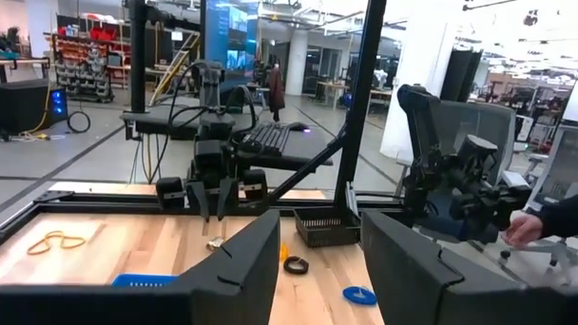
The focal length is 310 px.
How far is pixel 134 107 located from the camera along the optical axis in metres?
1.15

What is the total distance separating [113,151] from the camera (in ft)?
12.22

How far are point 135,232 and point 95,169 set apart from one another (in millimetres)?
2994

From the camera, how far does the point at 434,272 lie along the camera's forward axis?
0.205ft

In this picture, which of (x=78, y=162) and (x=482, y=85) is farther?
(x=482, y=85)

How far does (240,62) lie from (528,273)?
2485 millimetres

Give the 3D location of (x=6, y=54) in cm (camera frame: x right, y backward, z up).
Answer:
(-399.5, -442.6, 152.5)

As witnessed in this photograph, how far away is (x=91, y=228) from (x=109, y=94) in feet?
18.55

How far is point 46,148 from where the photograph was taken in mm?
3571

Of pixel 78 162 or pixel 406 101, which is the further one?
pixel 78 162

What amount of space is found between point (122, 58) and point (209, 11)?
17.166 ft

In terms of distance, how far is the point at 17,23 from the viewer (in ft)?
15.26

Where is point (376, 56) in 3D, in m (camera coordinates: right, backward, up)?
(0.209, -0.729, 0.252)

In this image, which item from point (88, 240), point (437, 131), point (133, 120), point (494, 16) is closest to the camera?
point (88, 240)

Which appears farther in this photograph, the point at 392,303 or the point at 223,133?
the point at 223,133

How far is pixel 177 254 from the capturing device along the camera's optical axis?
2.018ft

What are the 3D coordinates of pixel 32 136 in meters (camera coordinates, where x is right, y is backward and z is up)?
(-3.224, -3.911, 0.329)

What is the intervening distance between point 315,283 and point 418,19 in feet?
14.52

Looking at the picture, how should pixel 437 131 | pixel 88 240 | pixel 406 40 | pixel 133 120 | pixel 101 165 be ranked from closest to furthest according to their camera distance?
pixel 88 240
pixel 437 131
pixel 133 120
pixel 101 165
pixel 406 40

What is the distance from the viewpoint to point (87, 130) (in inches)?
172.49

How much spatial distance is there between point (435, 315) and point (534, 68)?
612.1cm

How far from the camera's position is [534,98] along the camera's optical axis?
466.6 cm

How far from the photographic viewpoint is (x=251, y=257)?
69mm
